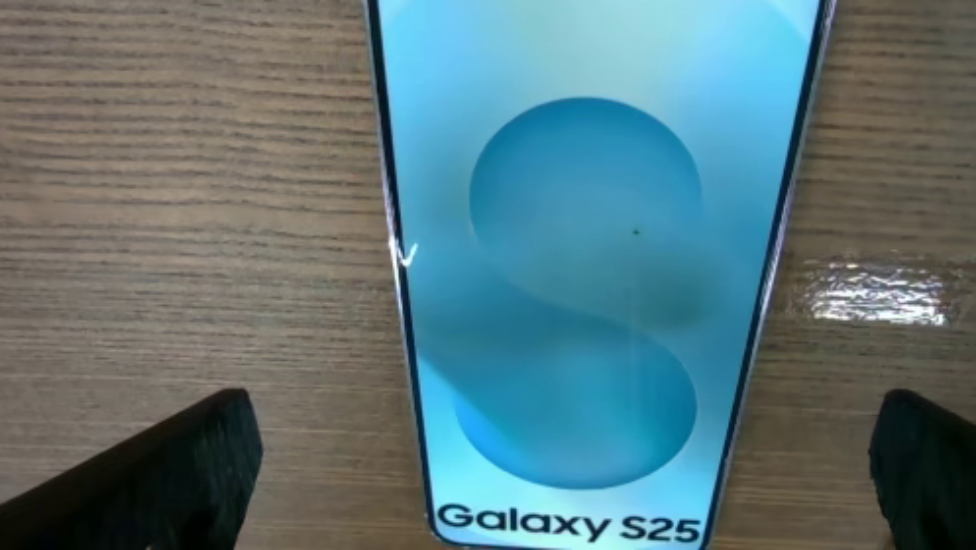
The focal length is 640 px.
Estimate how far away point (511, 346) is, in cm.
12.8
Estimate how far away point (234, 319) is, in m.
0.136
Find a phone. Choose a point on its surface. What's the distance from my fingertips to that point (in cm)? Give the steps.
Where the fingertips would meet: at (566, 423), depth ≈ 9.5 cm
Phone: at (596, 52), depth ≈ 10.0 cm
Forward = object depth − fingertip depth = 10.0 − 9.5 = 0.5 cm
Right of the fingertips ≈ 0.5 cm
Down from the fingertips ≈ -5.7 cm
Total distance = √(forward² + right² + down²) = √(0.5² + 0.5² + (-5.7)²) = 5.7 cm
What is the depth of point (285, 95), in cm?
11.3
